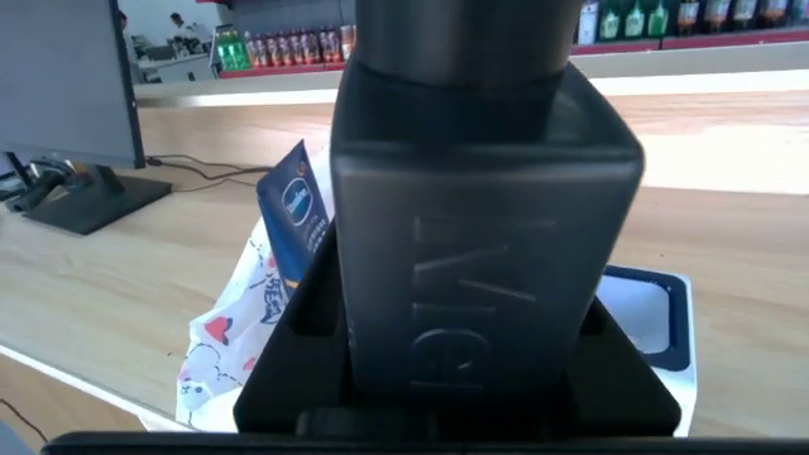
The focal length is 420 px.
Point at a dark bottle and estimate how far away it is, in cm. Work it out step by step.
Location: (487, 153)
Opposite edges: (335, 203), (630, 203)
Size in pixels = 630 - 335 = 295 px
Physical size ≈ 3.6 cm
Distance from the camera = focal length × physical size / size in pixels = 420 × 3.6 / 295 = 5.1 cm
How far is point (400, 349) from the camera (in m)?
0.067
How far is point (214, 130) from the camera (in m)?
0.780
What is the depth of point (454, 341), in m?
0.066
